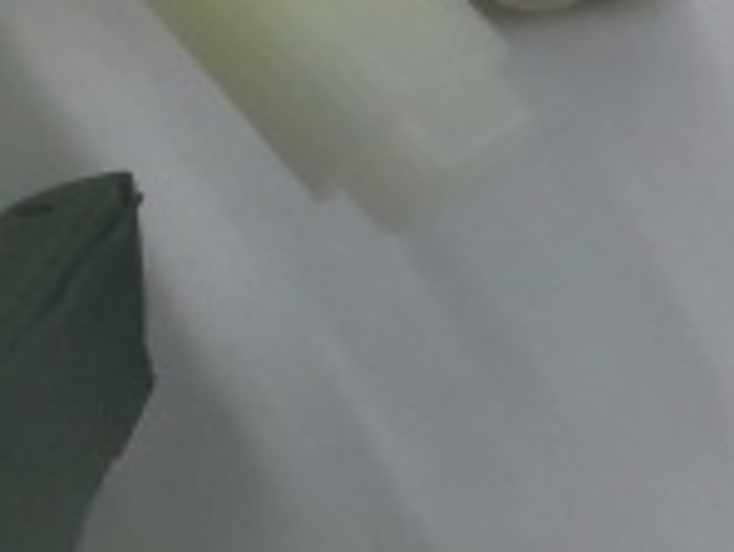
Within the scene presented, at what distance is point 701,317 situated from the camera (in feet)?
0.60

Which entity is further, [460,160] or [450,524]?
[450,524]

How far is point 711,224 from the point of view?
0.636 feet

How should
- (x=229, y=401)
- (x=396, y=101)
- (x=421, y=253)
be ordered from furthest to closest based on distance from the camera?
(x=421, y=253)
(x=229, y=401)
(x=396, y=101)

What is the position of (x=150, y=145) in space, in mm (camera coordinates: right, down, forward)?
(-29, -18, 143)

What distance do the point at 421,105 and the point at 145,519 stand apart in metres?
0.06

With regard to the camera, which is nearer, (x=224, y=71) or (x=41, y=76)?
(x=224, y=71)

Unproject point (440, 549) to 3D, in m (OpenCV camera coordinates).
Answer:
(0.010, 0.035, 0.141)

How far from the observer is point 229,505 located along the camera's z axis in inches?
5.11

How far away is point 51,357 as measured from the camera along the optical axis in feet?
0.25

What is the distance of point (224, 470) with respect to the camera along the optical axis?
0.13 meters

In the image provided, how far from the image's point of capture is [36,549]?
7.5 centimetres

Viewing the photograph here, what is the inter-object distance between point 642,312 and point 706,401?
0.02 m

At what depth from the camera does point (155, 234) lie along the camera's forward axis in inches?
5.45

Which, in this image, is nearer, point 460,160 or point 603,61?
point 460,160

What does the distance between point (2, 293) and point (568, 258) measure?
4.48 inches

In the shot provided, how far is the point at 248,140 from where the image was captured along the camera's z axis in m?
0.15

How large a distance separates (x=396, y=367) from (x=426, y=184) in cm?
6.4

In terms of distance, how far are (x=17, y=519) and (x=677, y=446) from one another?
0.12 metres

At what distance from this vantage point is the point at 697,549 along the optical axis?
162 millimetres

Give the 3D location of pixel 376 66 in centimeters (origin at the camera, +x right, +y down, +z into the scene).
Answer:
(0.1, -1.7, 8.6)

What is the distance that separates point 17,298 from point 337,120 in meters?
0.03

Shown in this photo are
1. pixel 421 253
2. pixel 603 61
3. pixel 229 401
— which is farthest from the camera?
pixel 603 61
